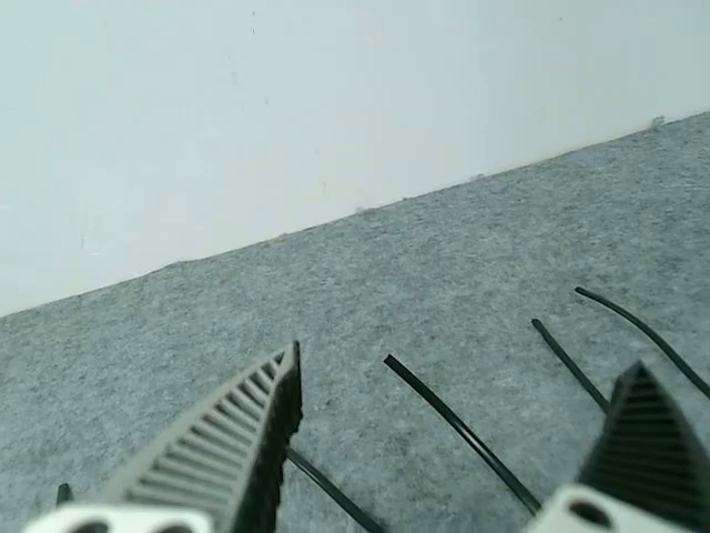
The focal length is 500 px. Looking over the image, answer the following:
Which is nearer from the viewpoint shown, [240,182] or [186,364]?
[186,364]

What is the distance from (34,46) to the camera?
364mm

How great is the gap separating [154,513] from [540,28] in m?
0.470

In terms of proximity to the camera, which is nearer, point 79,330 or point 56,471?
point 56,471

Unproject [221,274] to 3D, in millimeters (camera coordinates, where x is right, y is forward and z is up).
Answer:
(-117, 444, -7)

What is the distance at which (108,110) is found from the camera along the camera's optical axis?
1.301 feet

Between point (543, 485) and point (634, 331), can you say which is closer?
point (543, 485)

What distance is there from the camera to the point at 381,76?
0.423 m

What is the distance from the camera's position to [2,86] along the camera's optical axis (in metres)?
0.373

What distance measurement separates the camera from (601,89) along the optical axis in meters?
0.468

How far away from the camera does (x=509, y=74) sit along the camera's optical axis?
444 mm

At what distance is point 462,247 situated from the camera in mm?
393

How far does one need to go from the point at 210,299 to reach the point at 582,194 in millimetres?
322

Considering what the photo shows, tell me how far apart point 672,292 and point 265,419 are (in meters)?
0.296

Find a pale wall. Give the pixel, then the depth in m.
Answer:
(332,100), 0.426 m

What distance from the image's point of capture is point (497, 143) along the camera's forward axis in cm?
47.4

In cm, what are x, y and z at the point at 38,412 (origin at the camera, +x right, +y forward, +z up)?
(-21.8, 34.8, -10.1)

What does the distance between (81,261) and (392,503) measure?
36.5 centimetres
